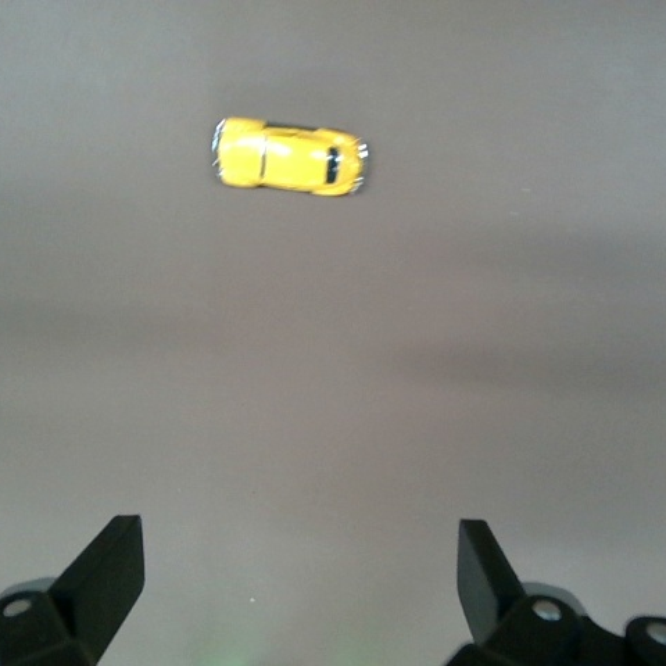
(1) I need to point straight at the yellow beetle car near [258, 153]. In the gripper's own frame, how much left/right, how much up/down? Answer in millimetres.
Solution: 45 millimetres to the left, then 163 millimetres up.
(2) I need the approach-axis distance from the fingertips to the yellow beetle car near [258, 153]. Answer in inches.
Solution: 9.3 inches.
